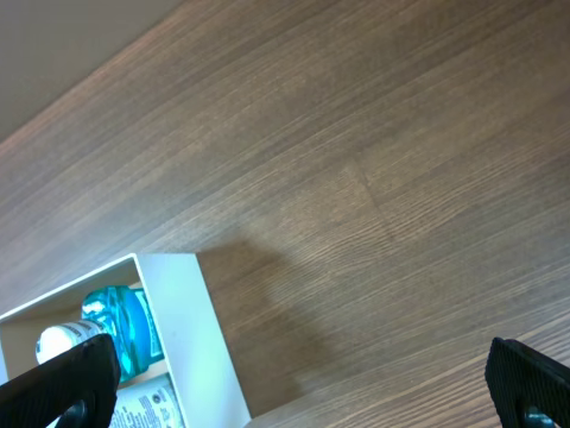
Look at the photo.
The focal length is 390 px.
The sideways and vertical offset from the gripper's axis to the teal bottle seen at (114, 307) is 15.7 cm to the left and 12.2 cm down.
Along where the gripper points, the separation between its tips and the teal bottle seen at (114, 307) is 17.1 cm.
